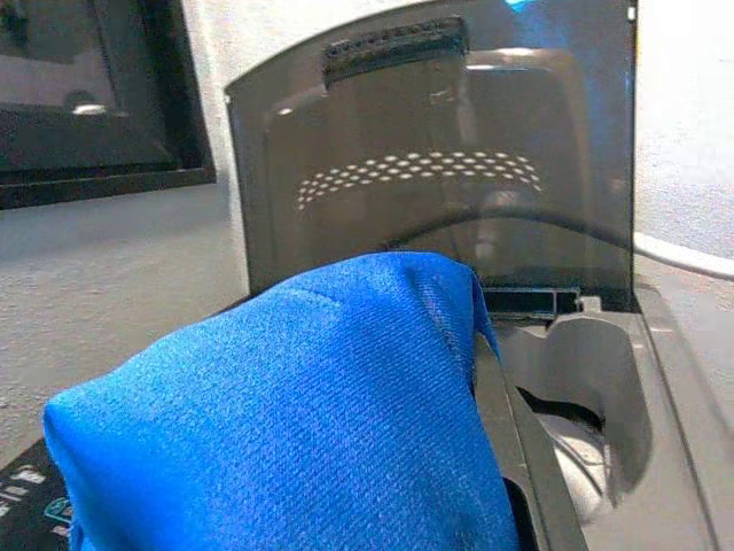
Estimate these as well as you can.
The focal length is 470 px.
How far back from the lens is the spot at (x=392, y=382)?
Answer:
2.6 in.
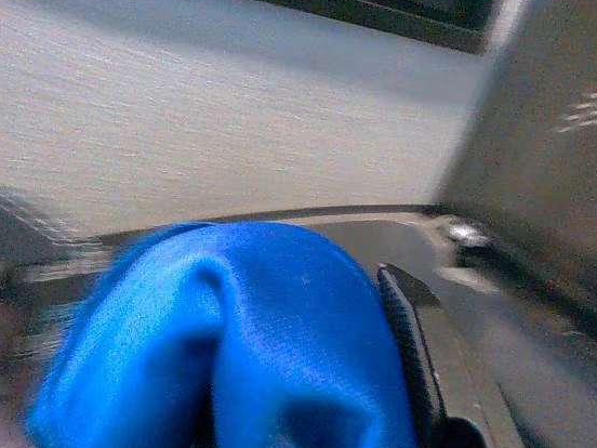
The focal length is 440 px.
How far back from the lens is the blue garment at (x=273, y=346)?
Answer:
2.5 in.
